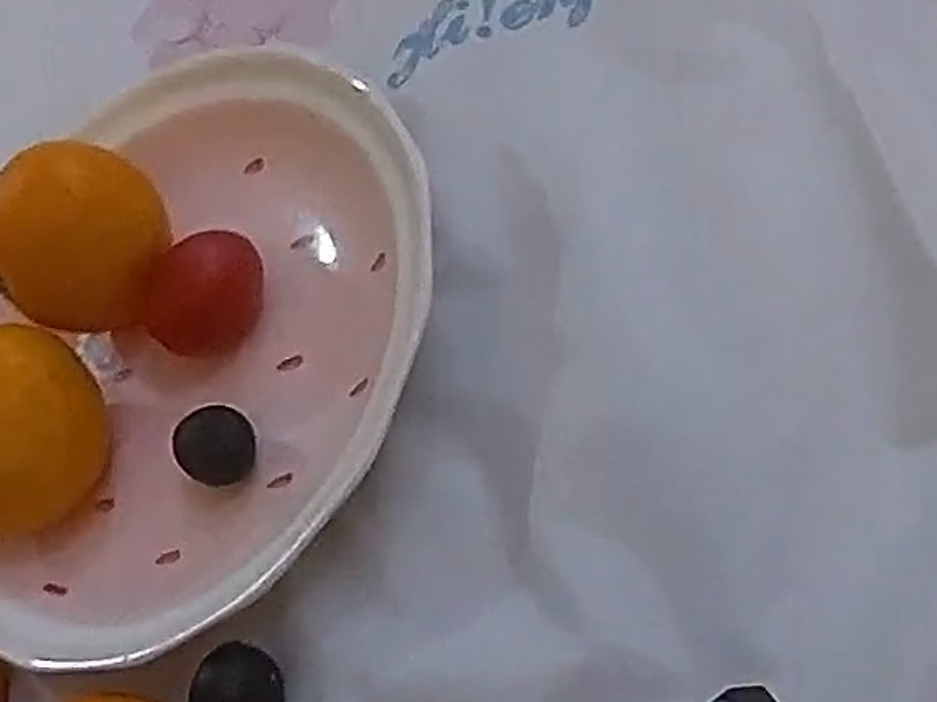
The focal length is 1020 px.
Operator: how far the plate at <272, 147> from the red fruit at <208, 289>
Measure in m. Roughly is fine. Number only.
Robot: 0.06
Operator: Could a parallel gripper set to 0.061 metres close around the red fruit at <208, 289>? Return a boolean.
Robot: True
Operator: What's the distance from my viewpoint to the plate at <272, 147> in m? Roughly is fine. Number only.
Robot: 0.31
